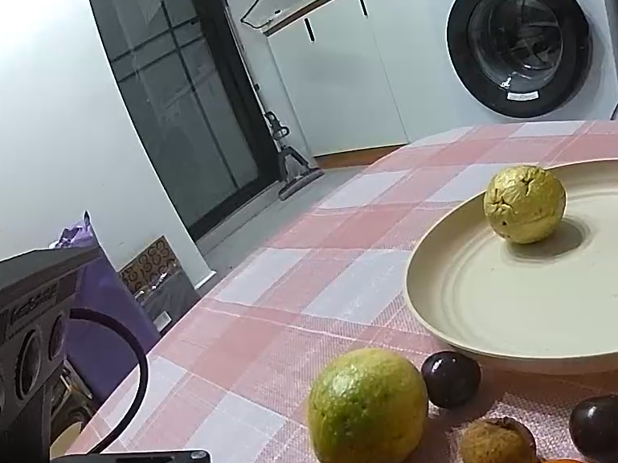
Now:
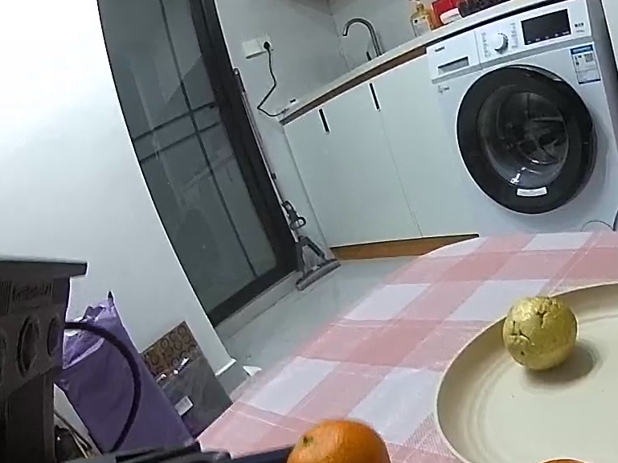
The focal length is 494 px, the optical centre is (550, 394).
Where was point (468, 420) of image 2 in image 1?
[442, 293]
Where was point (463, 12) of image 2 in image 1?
out of view
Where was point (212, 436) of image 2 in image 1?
[177, 335]
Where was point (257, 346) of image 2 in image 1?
[238, 258]
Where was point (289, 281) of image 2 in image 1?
[272, 191]
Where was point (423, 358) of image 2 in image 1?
[398, 239]
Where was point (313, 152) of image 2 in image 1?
[297, 61]
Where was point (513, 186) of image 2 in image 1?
[504, 90]
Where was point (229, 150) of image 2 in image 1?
[211, 64]
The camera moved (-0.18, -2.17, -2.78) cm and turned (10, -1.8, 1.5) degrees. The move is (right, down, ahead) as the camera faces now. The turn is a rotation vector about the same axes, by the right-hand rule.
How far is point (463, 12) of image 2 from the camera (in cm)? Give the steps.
Match in image 1: out of view, so can't triangulate
Depth ≈ 124.3 cm
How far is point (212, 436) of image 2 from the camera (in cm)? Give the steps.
Match in image 1: (177, 335)
Lens distortion: too large to triangulate
Depth ≈ 37.5 cm
